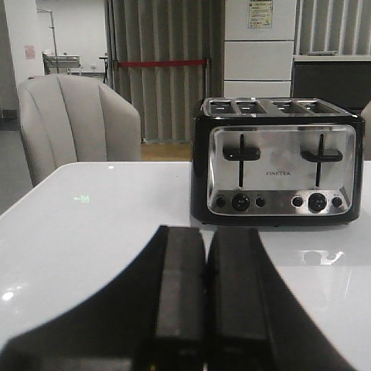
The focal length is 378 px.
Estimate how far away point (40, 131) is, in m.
1.40
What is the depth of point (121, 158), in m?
1.67
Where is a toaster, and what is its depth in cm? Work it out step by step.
Location: (277, 161)
Edge pixels: (192, 162), (362, 162)
Apparent size = 362 - 192 = 170 px
Real size ≈ 25.4 cm
Distance from the camera = focal length × real size / apparent size = 378 × 25.4 / 170 = 56.5 cm
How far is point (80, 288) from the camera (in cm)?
44.8
